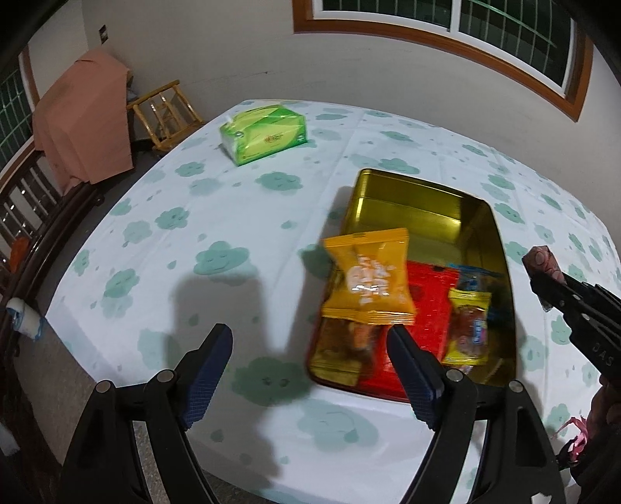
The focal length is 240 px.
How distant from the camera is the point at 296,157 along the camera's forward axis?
0.369 metres

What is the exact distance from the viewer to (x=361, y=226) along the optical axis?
0.913 ft

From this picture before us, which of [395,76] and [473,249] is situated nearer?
[473,249]

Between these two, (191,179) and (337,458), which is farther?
(191,179)

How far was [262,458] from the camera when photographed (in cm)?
14.7

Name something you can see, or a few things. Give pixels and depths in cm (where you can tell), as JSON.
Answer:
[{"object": "red packet", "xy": [427, 310], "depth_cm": 16.5}, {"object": "pink wrapped snack", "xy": [541, 263]}, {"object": "green tissue pack", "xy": [265, 133], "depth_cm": 34.4}, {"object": "orange packet", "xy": [366, 281], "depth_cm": 15.5}]

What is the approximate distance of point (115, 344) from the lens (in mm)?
199

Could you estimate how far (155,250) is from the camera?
27.2 cm

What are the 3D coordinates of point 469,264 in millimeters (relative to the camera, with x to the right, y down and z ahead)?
(194, 1, 244)

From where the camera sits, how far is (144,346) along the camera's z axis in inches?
7.89

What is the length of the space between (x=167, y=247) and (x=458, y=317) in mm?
328

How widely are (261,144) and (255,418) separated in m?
0.371

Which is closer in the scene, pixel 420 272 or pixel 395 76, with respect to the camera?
pixel 420 272

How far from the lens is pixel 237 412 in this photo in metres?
0.170

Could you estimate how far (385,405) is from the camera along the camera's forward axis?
17.0cm

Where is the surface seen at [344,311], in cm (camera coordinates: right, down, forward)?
(2.4, 3.3, 16.5)

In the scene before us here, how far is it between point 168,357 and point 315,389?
0.481 ft

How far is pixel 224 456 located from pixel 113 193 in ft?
7.064
